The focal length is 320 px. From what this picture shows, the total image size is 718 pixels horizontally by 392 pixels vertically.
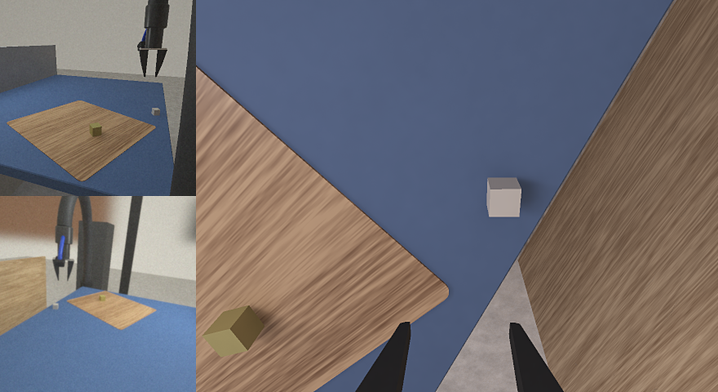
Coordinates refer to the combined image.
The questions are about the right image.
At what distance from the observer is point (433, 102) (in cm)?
21.9

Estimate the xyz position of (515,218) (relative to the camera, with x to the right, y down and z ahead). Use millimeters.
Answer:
(47, 18, 256)

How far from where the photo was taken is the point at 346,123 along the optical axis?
8.84 inches

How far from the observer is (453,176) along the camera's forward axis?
0.24 metres

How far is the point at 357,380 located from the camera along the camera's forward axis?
1.111ft

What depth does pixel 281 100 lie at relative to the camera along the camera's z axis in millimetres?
218

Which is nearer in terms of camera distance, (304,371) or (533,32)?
(533,32)

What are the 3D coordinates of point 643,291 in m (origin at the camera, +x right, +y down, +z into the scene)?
(0.301, 0.154, 0.515)

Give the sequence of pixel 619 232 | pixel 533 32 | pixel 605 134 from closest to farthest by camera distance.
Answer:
pixel 533 32 → pixel 619 232 → pixel 605 134

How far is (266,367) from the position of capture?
0.33 m

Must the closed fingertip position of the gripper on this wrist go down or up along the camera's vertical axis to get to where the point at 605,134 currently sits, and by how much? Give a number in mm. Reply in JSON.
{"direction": "up", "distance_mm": 201}

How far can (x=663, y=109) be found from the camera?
2.059 ft

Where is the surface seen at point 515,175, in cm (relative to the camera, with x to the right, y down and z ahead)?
(4.5, -1.6, 24.1)

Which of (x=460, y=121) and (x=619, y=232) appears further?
(x=619, y=232)

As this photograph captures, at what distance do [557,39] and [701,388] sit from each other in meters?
0.44

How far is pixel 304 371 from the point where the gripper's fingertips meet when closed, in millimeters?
297

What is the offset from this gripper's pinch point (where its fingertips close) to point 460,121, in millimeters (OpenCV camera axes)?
(1, -101, 106)

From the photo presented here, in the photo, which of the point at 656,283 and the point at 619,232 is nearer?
the point at 656,283

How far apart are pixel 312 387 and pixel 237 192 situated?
0.23m

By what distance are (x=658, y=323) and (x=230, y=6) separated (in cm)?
59.7

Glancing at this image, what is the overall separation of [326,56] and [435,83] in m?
0.07

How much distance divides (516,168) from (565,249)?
600mm

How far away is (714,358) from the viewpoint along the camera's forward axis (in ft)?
1.26

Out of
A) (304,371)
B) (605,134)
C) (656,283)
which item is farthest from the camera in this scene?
(605,134)

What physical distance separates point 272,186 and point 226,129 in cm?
4.8

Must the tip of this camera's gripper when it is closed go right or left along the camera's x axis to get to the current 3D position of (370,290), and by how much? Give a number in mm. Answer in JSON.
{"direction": "left", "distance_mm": 78}

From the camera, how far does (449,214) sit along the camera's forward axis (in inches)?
10.04
